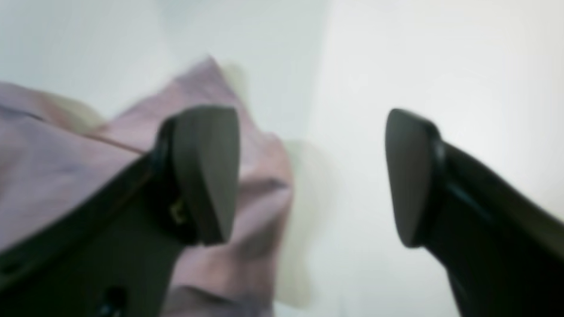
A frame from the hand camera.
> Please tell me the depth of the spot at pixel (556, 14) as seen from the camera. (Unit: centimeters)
23.5 cm
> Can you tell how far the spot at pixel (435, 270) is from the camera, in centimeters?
20.5 cm
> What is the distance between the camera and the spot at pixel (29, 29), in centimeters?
27.6 cm
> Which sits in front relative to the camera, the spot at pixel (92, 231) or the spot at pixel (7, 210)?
the spot at pixel (92, 231)
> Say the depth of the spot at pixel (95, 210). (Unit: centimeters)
7.2 cm
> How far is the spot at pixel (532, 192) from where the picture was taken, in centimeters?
20.8 cm
